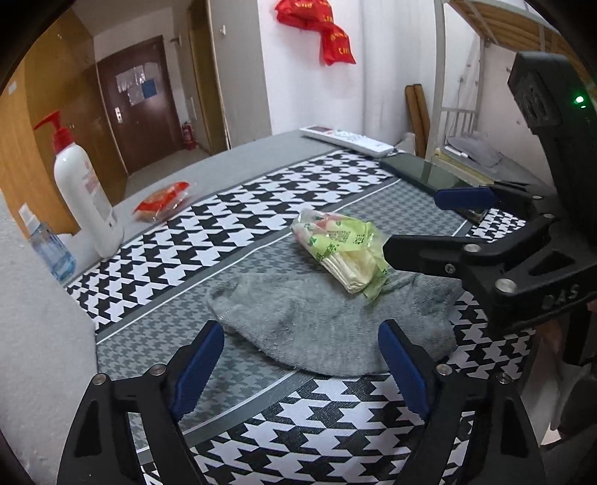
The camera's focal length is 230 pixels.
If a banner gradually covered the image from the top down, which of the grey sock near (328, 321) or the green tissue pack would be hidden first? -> The green tissue pack
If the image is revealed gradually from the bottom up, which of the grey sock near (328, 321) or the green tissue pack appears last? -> The green tissue pack
